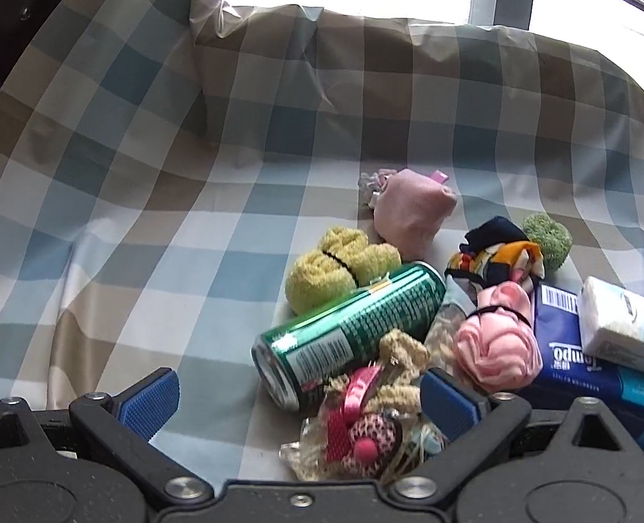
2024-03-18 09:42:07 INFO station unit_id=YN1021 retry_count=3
Q1. The point @ [356, 397] — depth in centimeters? Roughly is fine. Just the number.
A1. 22

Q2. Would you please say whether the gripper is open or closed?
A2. The gripper is open.

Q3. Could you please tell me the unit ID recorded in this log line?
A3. YN1021

Q4. Distance between the green can @ [351, 333] and the yellow-green rolled towel @ [336, 267] please
Give it in centimeters. Roughly is fine. Just the number.
A4. 7

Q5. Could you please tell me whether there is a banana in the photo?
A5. No, there isn't.

Q6. distance between the pink pouch @ [409, 212] and the green knitted ball @ [548, 241] in centimeters? Roughly is fine. Just the number.
A6. 14

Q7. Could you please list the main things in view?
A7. Green can, rolled cloths, tissue pack, blue packet, clear plastic bag, checked cloth, gripper

